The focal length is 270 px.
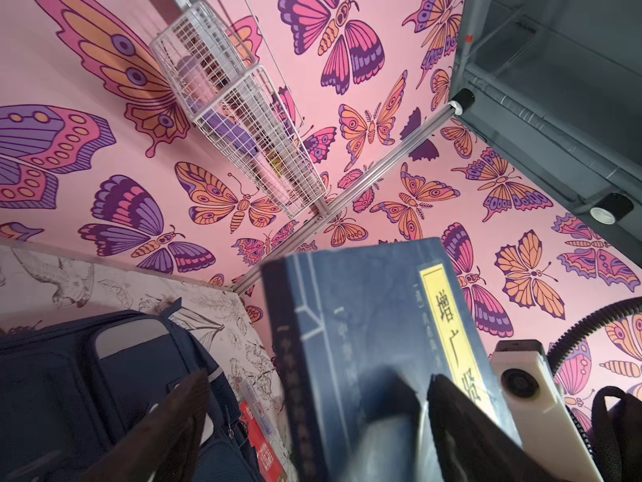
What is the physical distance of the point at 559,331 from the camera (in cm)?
70.9

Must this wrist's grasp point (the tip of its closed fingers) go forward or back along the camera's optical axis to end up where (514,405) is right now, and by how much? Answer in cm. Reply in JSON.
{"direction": "forward", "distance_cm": 9.9}

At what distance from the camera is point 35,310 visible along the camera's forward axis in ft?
1.155

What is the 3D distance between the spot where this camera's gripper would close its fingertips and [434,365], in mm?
51

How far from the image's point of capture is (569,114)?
2.179 metres

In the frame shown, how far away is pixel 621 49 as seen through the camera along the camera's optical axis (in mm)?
2014

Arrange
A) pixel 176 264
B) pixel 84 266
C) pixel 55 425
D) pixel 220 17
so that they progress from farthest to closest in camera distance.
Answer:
pixel 176 264, pixel 84 266, pixel 220 17, pixel 55 425

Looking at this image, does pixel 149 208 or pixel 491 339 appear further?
pixel 491 339

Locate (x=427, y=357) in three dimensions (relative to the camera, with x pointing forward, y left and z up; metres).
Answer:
(0.109, -0.042, -0.043)

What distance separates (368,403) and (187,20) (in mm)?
407

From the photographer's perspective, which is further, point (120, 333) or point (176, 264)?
point (176, 264)

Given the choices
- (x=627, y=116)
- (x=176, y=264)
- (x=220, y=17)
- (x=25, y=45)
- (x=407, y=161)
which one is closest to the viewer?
(x=25, y=45)

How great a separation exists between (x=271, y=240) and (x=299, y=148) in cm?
36.2

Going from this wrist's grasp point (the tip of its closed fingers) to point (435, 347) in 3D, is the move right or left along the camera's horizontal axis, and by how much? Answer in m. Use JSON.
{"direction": "right", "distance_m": 0.051}

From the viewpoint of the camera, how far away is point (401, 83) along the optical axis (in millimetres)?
713

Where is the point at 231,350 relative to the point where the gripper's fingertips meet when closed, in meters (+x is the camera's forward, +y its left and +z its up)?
(0.584, 0.223, -0.207)

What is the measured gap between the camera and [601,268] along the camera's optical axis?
719mm

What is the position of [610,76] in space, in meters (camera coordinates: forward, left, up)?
(2.115, -2.261, 1.196)

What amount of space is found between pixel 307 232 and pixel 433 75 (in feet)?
1.916

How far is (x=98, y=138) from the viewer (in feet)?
1.255

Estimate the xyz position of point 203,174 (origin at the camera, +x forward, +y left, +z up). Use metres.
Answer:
(0.541, 0.239, 0.126)

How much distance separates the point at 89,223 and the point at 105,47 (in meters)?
0.277

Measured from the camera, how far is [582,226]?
0.753 metres

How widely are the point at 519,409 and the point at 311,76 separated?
0.556 m

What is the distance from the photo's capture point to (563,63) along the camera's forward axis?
2.310 metres

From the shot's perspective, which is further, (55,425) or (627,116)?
(627,116)

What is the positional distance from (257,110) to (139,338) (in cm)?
37.9
